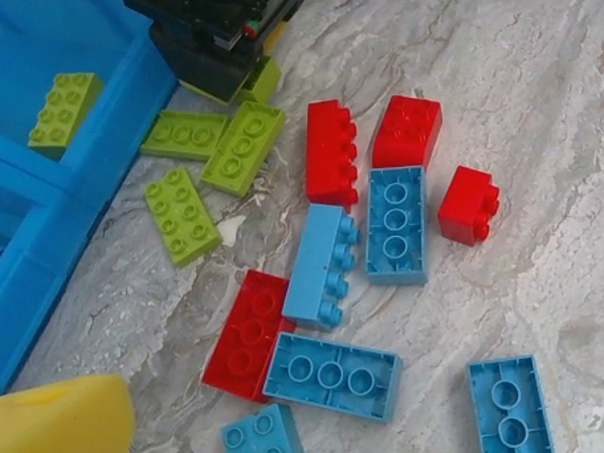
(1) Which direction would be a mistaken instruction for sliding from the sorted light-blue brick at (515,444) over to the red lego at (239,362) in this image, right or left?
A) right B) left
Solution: A) right
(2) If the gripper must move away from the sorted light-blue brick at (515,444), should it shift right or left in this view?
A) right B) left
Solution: B) left
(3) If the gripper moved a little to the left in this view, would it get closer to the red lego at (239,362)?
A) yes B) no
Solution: A) yes
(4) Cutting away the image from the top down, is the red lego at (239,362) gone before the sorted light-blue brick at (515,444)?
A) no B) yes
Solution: B) yes
